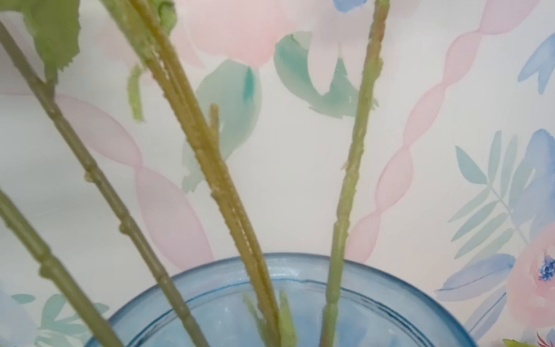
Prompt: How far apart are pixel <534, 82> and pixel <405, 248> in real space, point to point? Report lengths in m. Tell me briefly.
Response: The Euclidean distance from pixel <534, 82> to pixel <405, 248> measures 0.17 metres.

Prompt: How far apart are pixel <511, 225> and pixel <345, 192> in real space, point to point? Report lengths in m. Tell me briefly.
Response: The Euclidean distance from pixel <511, 225> to pixel <345, 192> measures 0.18 metres.

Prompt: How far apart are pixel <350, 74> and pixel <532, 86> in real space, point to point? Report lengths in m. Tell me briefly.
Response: The Euclidean distance from pixel <350, 74> to pixel <532, 86> measures 0.17 metres.

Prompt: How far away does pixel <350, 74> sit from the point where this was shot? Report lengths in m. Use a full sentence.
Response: As far as I can tell, pixel <350, 74> is 0.29 metres from the camera.

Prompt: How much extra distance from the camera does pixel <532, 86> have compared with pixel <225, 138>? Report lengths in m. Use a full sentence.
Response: The depth of pixel <532, 86> minus the depth of pixel <225, 138> comes out to 0.07 metres.

